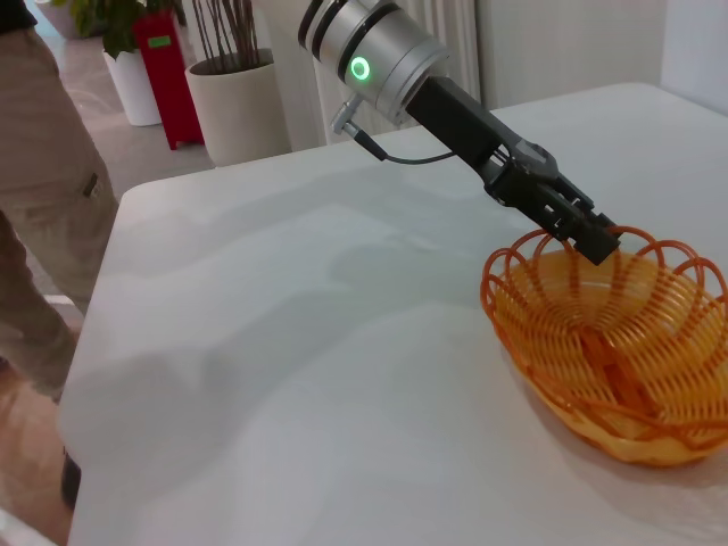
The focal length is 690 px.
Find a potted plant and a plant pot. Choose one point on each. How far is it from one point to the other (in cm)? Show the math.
Potted plant: pixel (233, 84), depth ~ 180.8 cm
Plant pot: pixel (239, 107), depth ~ 184.0 cm
Offset across the image ~ 5.2 cm
Depth offset = 184.0 - 180.8 = 3.2 cm
Distance = sqrt(offset across the image**2 + depth offset**2) = sqrt(5.2**2 + 3.2**2) = 6.1 cm
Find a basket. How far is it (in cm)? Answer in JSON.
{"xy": [618, 341], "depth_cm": 38.2}
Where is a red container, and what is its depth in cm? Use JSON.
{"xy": [155, 31], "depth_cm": 273.9}
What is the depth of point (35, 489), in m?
1.296
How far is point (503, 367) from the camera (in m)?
0.386
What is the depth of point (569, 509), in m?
0.299
